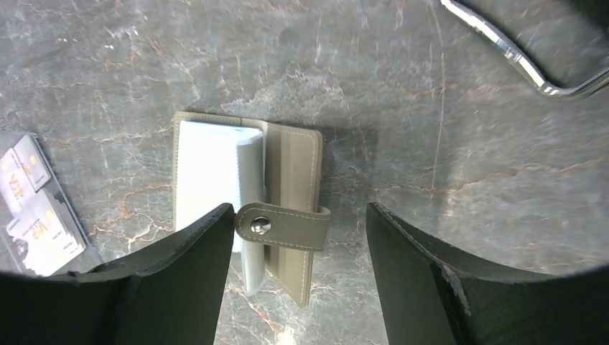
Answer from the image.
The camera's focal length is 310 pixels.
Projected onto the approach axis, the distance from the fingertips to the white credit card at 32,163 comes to 13.2 cm.
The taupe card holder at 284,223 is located 1.0 cm from the end effector's fingertips.
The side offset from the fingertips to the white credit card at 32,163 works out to 28.5 cm left.
